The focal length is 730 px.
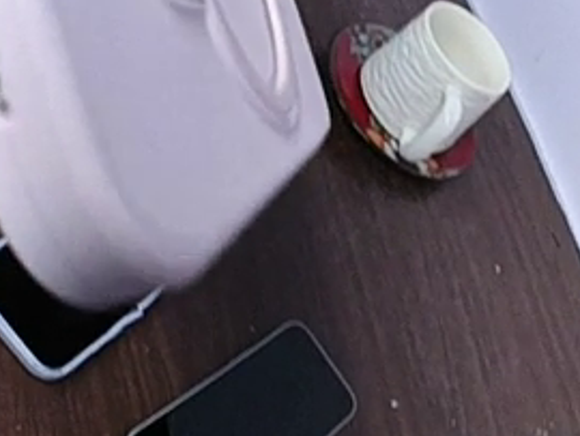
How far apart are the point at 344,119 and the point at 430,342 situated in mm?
188

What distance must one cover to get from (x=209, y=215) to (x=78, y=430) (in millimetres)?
314

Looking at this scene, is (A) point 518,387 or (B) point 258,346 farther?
(A) point 518,387

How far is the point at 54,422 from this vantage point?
348 millimetres

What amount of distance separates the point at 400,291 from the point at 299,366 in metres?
0.119

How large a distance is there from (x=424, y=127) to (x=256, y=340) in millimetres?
214

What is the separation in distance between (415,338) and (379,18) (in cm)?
32.4

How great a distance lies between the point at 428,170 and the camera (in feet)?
1.901

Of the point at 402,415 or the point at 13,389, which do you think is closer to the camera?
the point at 13,389

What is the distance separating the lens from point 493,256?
1.972ft

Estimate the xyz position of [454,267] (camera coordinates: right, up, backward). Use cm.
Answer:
(12.9, -4.0, -56.8)

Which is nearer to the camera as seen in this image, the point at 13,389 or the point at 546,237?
the point at 13,389

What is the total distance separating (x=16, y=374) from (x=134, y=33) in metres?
0.319

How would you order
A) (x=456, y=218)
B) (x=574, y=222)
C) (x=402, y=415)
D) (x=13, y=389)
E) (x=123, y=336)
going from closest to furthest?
1. (x=13, y=389)
2. (x=123, y=336)
3. (x=402, y=415)
4. (x=456, y=218)
5. (x=574, y=222)

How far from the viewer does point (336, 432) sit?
43.2cm

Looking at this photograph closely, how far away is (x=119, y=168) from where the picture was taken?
60 mm

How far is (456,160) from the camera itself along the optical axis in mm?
604

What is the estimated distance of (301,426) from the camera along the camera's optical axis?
1.377ft

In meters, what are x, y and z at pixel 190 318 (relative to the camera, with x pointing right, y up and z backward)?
(-0.057, -0.059, -0.421)

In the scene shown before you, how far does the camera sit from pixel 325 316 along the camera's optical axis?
1.563 feet

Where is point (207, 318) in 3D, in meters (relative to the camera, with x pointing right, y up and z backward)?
(-0.048, -0.060, -0.427)

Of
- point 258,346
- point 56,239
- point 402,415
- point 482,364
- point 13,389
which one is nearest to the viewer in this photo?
point 56,239

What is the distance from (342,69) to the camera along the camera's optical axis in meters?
0.579
